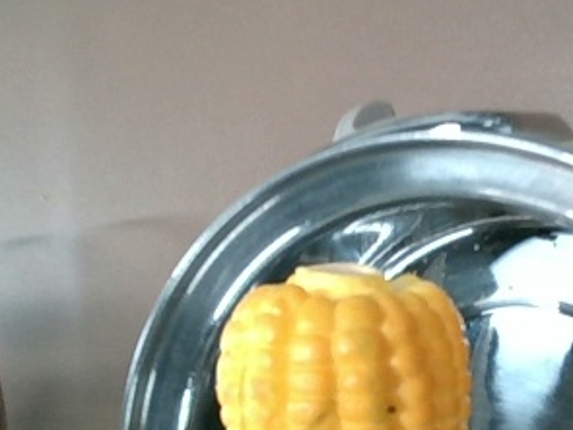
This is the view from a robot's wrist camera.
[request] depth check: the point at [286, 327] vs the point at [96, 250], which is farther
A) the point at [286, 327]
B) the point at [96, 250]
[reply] B) the point at [96, 250]
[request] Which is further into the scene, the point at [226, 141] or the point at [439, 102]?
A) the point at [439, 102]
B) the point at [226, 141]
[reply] B) the point at [226, 141]
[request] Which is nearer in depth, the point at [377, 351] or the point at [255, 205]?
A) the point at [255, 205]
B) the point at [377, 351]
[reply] B) the point at [377, 351]
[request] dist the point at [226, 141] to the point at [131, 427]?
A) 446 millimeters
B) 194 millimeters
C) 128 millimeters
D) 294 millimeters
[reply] B) 194 millimeters
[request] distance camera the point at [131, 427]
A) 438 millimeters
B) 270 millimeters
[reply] B) 270 millimeters
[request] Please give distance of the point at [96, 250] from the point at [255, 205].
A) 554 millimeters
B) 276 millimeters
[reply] B) 276 millimeters
